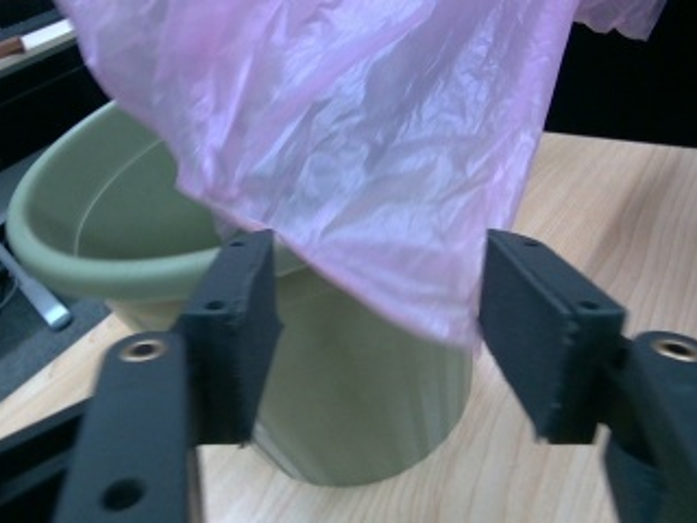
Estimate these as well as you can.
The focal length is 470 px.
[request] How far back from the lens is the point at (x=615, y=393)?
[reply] Its depth is about 7.0 cm.
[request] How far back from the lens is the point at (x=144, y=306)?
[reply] Its depth is about 14.0 cm.
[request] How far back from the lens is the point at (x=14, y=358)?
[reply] Its depth is about 145.3 cm.
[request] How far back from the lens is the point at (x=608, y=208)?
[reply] Its depth is about 39.9 cm.
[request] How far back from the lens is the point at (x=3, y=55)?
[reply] Its depth is about 118.8 cm.
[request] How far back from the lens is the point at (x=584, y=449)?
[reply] Its depth is about 26.1 cm.
